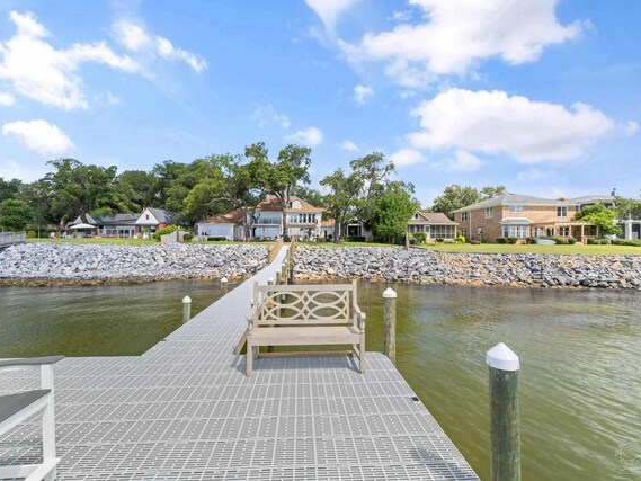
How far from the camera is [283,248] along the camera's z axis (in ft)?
94.5

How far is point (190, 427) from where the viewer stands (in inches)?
148

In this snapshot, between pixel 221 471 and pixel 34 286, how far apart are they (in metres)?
24.9

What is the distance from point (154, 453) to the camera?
10.9 feet

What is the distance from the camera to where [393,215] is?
1599 inches

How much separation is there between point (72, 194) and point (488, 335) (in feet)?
215

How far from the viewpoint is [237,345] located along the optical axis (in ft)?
20.6

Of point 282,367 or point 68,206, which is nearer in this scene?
point 282,367

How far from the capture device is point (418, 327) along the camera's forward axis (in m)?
12.0

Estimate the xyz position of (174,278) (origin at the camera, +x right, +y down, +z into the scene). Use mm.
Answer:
(-10465, 2735, 24913)

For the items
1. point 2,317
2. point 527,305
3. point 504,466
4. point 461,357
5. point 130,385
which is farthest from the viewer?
point 527,305

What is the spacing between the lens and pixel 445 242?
4485 centimetres

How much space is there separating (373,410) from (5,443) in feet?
12.4

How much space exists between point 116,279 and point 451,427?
77.8 ft

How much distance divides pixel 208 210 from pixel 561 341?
5184 cm

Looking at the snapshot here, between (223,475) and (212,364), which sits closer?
(223,475)

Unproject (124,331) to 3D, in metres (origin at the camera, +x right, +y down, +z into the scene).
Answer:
(-6.35, 2.96, 11.29)

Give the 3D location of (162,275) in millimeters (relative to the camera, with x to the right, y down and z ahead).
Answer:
(-11593, 2566, 25622)

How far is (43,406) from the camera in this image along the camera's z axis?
279cm

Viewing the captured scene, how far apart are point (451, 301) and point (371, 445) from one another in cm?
1502

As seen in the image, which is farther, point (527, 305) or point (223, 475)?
point (527, 305)

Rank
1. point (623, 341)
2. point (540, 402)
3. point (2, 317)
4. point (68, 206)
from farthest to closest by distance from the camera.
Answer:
point (68, 206) → point (2, 317) → point (623, 341) → point (540, 402)

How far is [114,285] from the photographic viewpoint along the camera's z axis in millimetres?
21783
